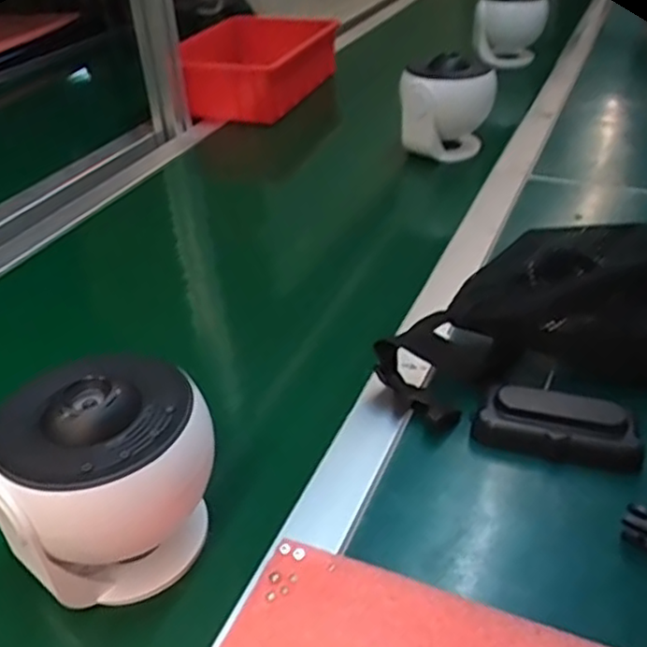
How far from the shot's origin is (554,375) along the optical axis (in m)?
0.520

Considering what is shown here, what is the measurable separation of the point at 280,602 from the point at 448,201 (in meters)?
0.656

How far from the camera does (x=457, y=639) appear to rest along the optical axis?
34.4cm

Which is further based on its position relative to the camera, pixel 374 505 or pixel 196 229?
pixel 196 229

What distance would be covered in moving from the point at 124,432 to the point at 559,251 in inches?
14.91

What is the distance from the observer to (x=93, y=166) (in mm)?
912

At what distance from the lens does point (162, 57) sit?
933mm

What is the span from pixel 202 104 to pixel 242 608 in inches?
33.69

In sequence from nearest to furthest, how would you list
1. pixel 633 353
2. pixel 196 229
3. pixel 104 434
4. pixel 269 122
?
pixel 104 434
pixel 633 353
pixel 269 122
pixel 196 229

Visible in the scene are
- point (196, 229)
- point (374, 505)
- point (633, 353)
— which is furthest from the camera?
point (196, 229)

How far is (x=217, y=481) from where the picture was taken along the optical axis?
1.297 metres

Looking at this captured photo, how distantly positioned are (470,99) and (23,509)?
745 mm

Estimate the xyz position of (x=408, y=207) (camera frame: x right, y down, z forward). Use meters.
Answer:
(0.121, -0.166, 0.970)

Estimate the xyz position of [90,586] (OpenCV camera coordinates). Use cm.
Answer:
(-13.0, 14.7, 37.9)

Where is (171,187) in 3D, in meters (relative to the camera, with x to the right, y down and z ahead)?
(-0.234, -0.210, 1.049)

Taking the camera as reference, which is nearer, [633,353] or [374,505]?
[374,505]

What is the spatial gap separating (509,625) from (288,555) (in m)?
0.123

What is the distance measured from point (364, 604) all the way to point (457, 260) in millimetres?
407

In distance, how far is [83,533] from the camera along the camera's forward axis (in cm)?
33.9

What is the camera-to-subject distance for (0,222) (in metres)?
0.768

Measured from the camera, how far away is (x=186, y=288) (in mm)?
1170

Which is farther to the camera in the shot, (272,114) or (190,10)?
(190,10)

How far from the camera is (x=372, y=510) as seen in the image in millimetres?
423
